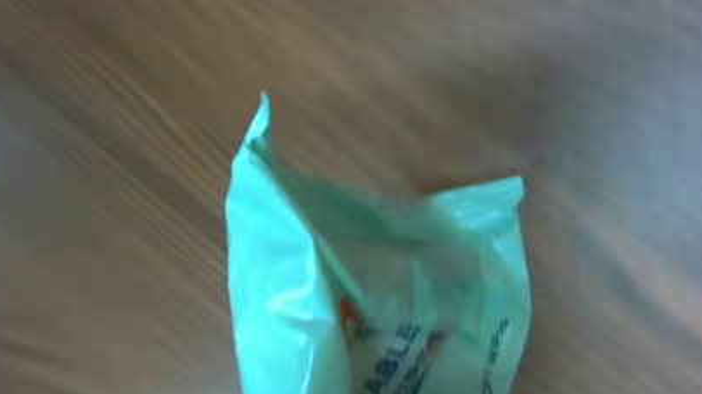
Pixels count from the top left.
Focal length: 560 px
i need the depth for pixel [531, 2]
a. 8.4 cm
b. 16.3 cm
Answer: b
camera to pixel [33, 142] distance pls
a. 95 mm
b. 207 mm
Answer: b
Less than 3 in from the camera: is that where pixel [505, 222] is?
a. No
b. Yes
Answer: a
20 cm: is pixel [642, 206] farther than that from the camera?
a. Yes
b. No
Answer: b
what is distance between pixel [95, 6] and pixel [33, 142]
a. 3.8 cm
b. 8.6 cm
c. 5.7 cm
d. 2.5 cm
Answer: c
